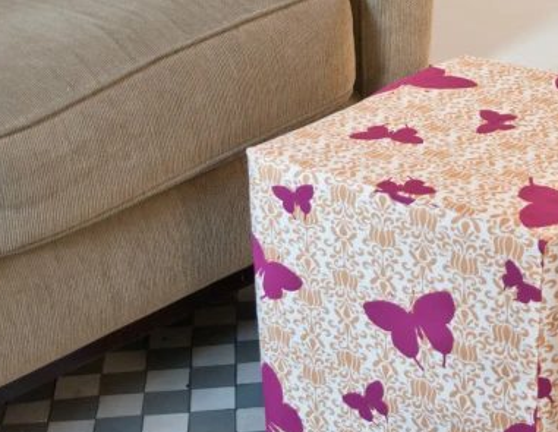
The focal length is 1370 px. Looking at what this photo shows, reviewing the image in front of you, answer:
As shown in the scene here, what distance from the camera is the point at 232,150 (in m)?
1.67

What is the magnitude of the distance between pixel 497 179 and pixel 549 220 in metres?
0.09

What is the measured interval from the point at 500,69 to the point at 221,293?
508 millimetres

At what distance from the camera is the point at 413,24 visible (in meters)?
1.87

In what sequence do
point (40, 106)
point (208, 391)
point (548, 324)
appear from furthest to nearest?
point (208, 391)
point (40, 106)
point (548, 324)

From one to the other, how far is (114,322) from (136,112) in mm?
273

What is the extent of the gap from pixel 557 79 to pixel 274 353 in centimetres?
45

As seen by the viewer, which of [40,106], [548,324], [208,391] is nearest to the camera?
[548,324]

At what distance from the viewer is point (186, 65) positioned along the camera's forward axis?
62.7 inches

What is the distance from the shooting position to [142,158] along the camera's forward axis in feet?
5.11

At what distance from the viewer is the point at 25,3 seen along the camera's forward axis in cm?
167

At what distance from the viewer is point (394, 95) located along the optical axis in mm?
1545

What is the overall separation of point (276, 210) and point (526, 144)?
0.27m

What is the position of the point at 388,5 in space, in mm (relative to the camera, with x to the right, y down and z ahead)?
(148, -285, 1837)

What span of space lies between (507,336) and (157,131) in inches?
20.1

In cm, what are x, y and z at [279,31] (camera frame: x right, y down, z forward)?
(0, -23, 169)

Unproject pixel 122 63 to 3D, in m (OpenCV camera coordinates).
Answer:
(-0.18, -0.17, 1.54)

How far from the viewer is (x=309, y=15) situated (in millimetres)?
1730

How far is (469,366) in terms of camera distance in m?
1.30

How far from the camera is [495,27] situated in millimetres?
2099

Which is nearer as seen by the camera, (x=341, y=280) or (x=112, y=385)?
(x=341, y=280)
